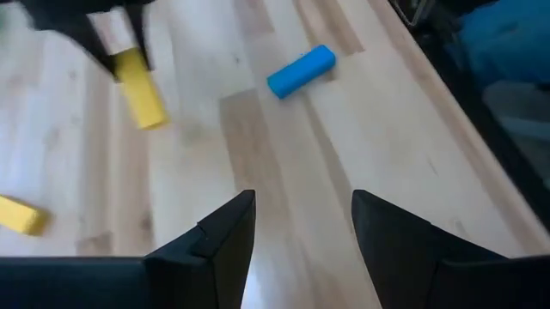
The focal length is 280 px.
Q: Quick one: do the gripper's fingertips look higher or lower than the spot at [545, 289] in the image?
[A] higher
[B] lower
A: [A]
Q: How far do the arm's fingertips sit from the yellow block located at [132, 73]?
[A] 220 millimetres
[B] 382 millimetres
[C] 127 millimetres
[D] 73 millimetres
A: [A]
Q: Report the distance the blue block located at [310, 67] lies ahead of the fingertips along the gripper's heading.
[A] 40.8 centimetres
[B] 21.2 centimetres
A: [B]
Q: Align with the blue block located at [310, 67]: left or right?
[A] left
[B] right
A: [B]
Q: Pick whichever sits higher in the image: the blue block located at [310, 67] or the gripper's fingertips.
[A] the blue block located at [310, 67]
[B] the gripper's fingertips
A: [A]
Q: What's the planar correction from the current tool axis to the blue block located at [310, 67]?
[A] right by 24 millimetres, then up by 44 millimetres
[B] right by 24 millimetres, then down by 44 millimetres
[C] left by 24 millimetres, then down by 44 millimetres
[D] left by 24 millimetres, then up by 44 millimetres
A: [A]
